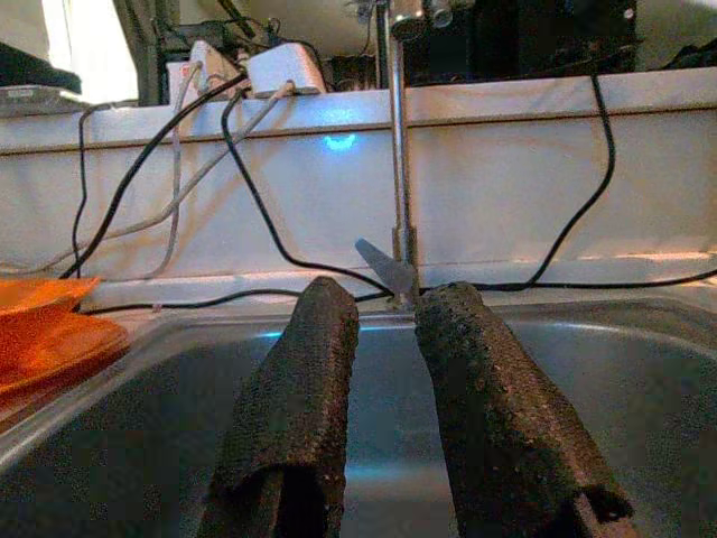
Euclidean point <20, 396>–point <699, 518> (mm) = 497
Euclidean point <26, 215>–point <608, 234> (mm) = 683
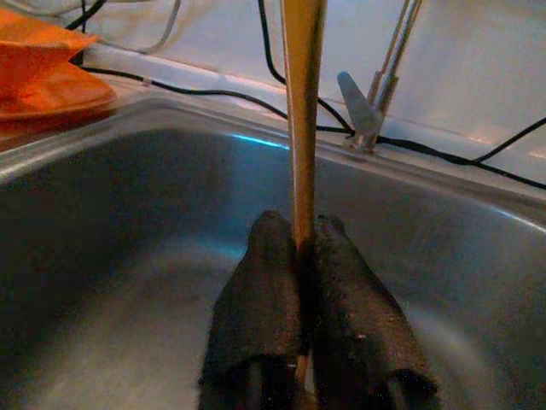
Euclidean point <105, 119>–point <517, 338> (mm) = 453
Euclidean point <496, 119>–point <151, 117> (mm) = 402
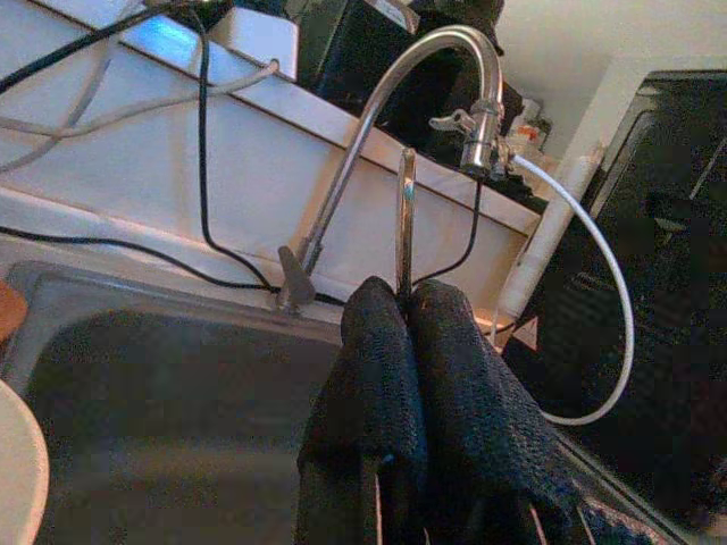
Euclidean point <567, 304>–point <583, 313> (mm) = 24
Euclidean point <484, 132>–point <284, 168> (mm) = 247
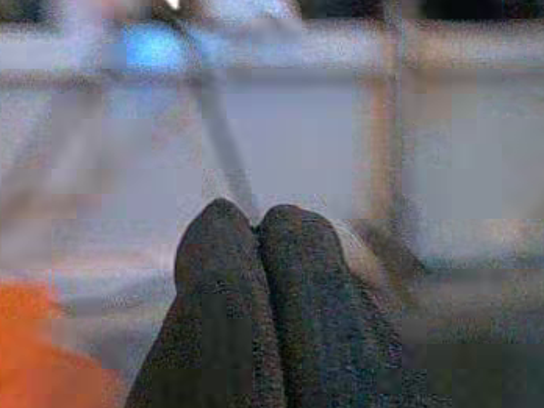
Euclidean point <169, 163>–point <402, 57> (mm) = 213
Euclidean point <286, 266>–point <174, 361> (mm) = 22
